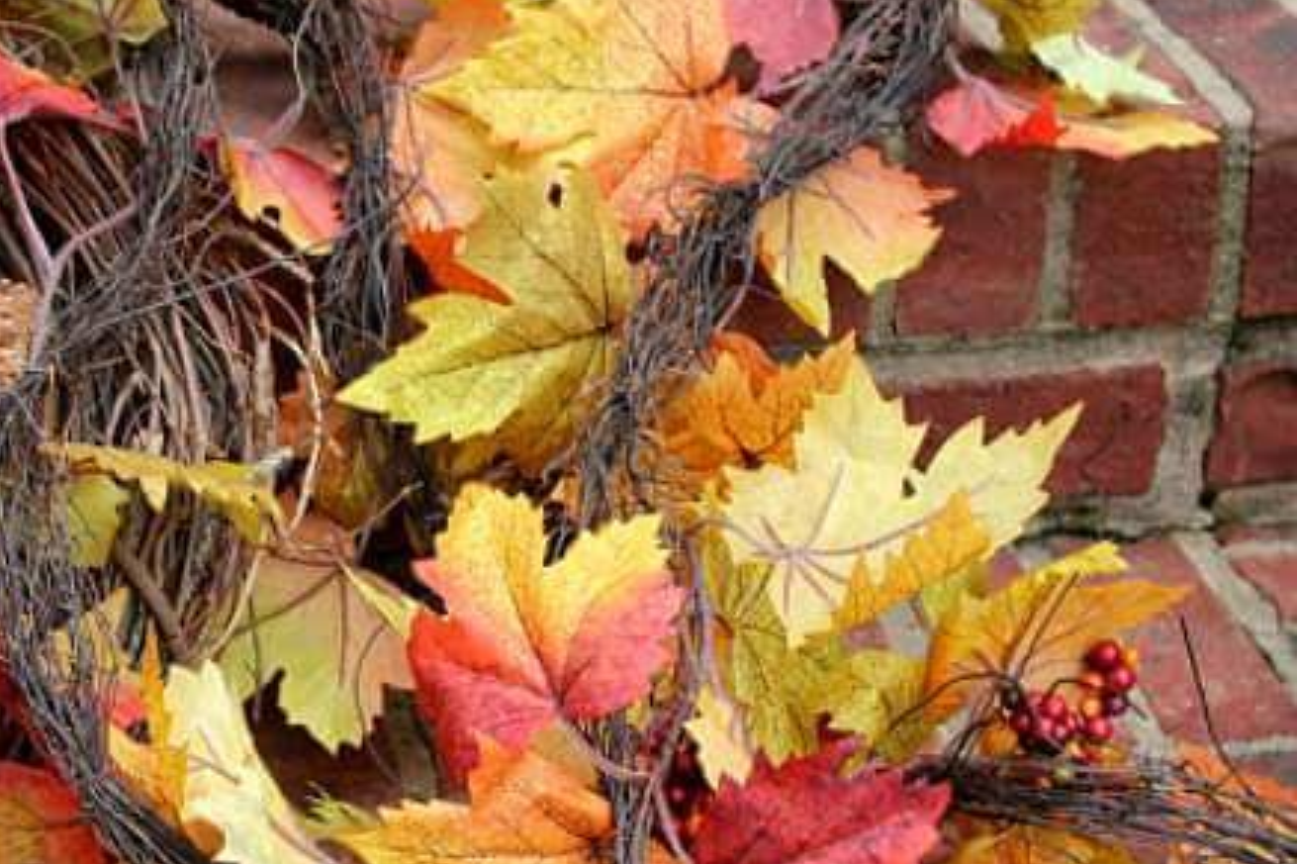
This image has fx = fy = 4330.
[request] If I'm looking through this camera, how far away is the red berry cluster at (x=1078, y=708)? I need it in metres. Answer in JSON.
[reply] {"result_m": 1.62}
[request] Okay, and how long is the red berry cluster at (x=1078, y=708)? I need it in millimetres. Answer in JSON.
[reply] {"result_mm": 54}
